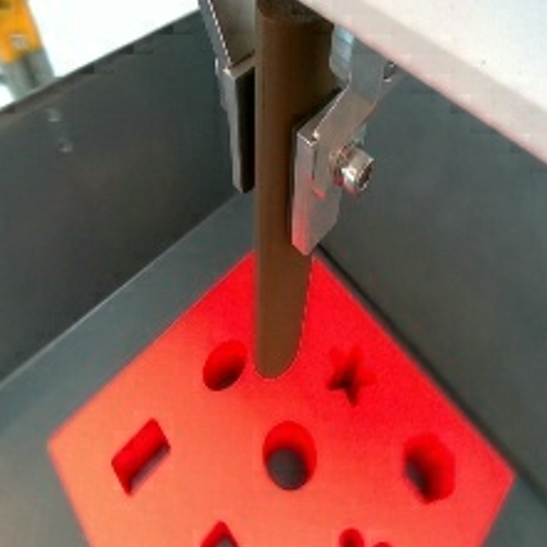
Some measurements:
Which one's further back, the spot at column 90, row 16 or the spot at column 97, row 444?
the spot at column 90, row 16

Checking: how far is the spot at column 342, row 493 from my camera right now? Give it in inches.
Somewhere near 10.1 inches.

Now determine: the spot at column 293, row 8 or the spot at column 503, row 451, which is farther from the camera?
Probably the spot at column 503, row 451.

